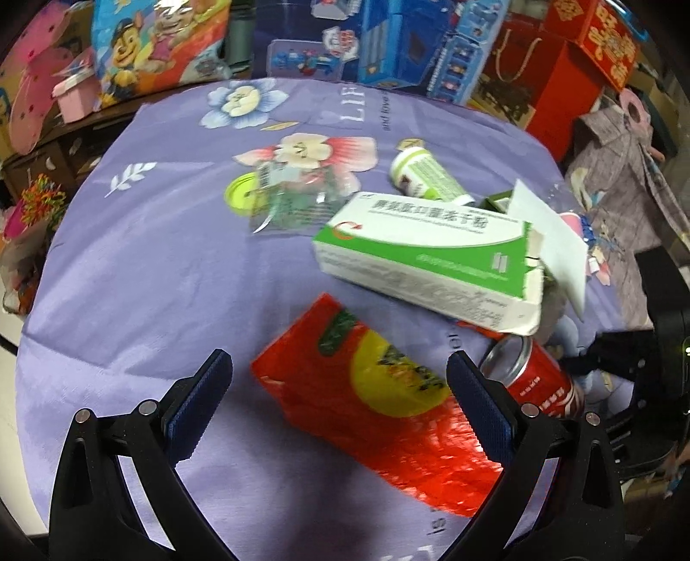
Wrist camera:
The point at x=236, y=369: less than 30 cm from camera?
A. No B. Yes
B

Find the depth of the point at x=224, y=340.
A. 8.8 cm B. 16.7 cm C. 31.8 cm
B

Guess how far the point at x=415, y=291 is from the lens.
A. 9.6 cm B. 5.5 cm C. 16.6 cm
C

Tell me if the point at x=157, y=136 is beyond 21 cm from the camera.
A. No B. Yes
B

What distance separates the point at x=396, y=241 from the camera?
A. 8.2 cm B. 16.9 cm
B

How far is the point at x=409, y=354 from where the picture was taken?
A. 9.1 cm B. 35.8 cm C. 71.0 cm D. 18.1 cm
D

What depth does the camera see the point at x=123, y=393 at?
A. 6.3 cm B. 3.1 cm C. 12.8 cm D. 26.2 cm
C

